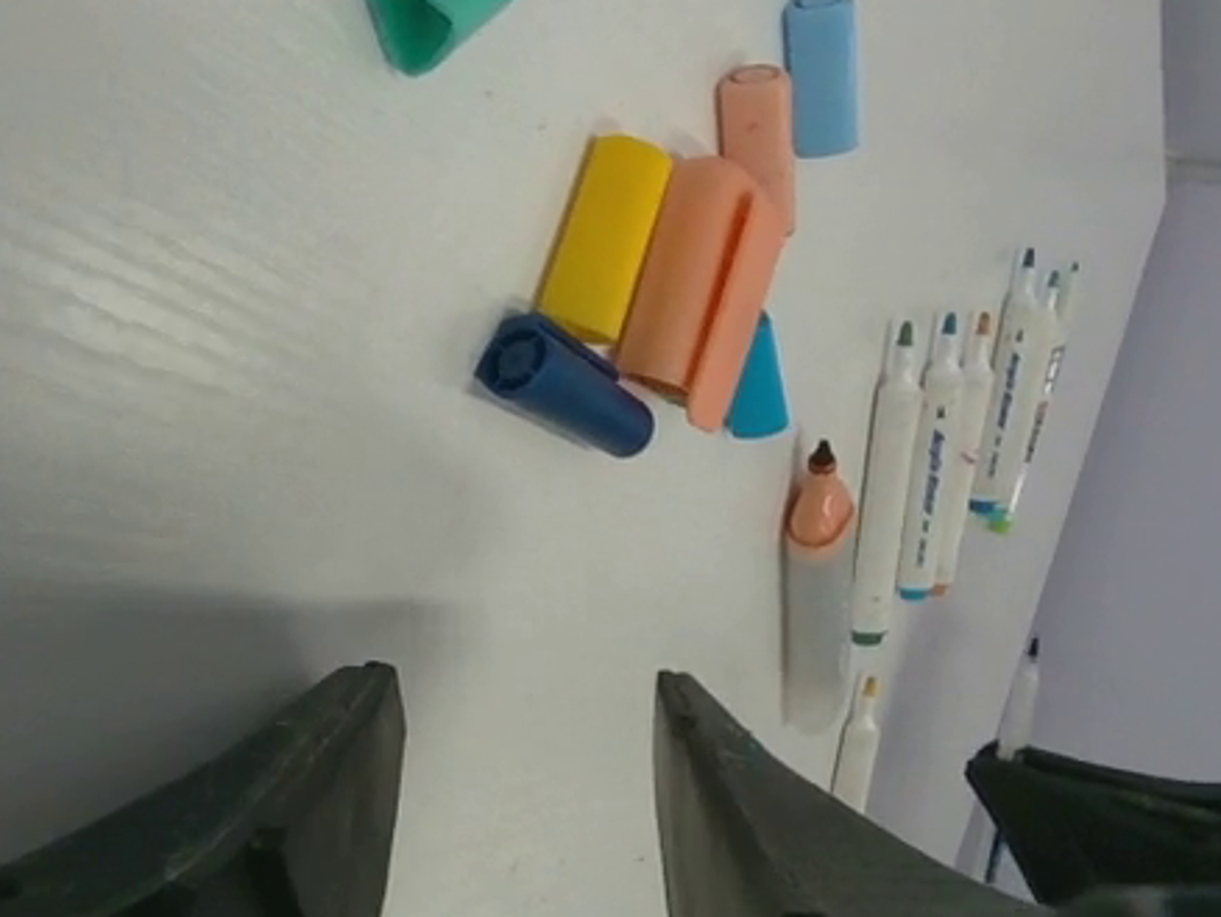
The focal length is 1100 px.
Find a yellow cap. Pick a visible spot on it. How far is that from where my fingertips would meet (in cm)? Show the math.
Where the fingertips would meet: pixel (521, 689), depth ~ 15.0 cm
Yellow cap: pixel (620, 185), depth ~ 16.3 cm
Forward = object depth - fingertip depth = 16.3 - 15.0 = 1.3 cm
Right of the fingertips ~ 1.4 cm
Down from the fingertips ~ -7.4 cm
Distance = sqrt(forward**2 + right**2 + down**2) = sqrt(1.3**2 + 1.4**2 + (-7.4)**2) = 7.6 cm
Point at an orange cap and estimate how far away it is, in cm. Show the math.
Position in the image: (720, 227)
Edges: (668, 395), (739, 169)
Size in pixels = sqrt((739 - 668)**2 + (395 - 169)**2) = 237 px
Physical size ~ 3.9 cm
Distance from the camera = focal length * physical size / size in pixels = 1100 * 3.9 / 237 = 18.1 cm
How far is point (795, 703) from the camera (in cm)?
32.5
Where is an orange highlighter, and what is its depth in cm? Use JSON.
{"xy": [818, 519], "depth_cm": 27.9}
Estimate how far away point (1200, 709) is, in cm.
75.8
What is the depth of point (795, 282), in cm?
24.7
